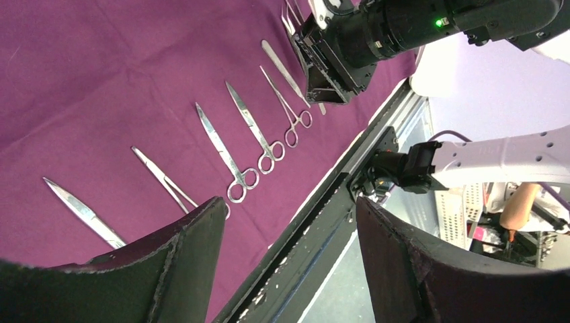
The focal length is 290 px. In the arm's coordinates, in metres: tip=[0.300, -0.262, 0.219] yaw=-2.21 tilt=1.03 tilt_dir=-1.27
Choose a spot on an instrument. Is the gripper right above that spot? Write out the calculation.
Instrument: pixel (84, 212)
Going straight down, the gripper lands at: (151, 165)
Gap right in the image ≈ -0.059 m
Gap up in the image ≈ -0.038 m
Image right, in the arm's axes = (cos(yaw), sin(yaw)) = (cos(-2.21), sin(-2.21)) = (-0.597, -0.803)
Image up, in the arm's axes = (-sin(yaw), cos(yaw)) = (0.803, -0.597)
Move = gap right × image right + gap up × image up = -0.059 × (-0.597, -0.803) + (-0.038) × (0.803, -0.597) = (0.005, 0.070) m
Goal = tip + move = (0.300, -0.262) + (0.005, 0.070) = (0.305, -0.192) m
Distance to move = √(0.005² + 0.070²) = 0.070 m
Lined up (within 0.02 m)? 0.070 ≥ 0.02, so no
